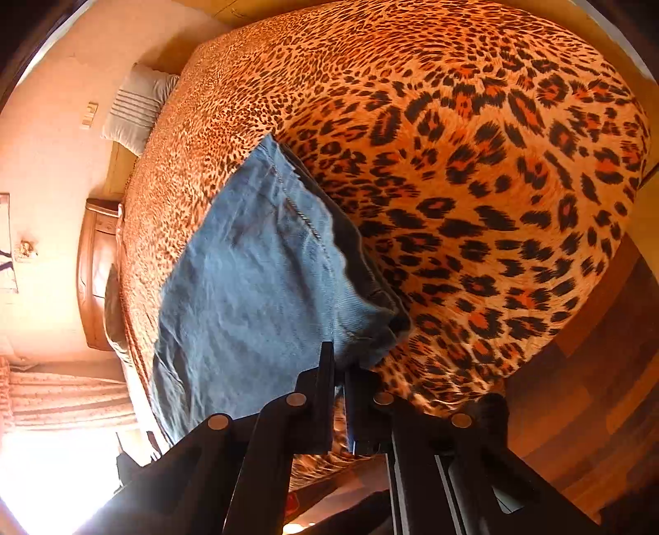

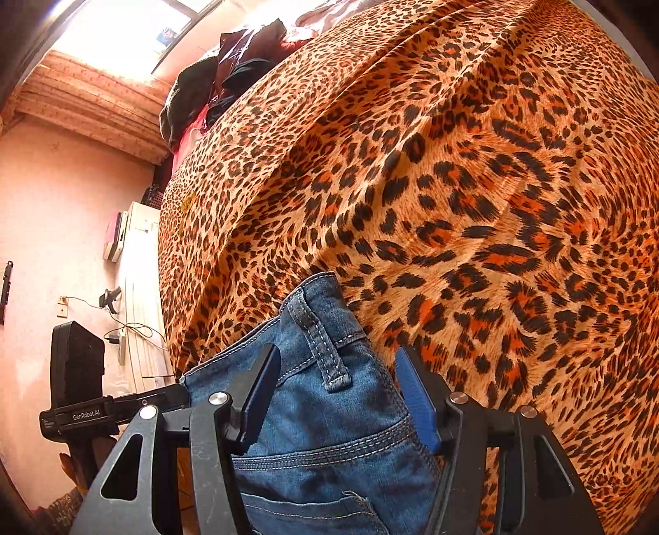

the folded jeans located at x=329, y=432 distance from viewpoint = 112 mm.
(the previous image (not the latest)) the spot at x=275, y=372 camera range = 186 mm.
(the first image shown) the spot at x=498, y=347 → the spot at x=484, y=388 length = 25 mm.
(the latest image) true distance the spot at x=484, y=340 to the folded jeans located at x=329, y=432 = 95 mm.
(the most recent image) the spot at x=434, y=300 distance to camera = 134 mm.
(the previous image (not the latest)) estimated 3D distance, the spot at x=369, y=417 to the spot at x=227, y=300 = 191 mm.
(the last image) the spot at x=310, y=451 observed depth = 114 mm.
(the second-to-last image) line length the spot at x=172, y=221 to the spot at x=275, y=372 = 369 mm.
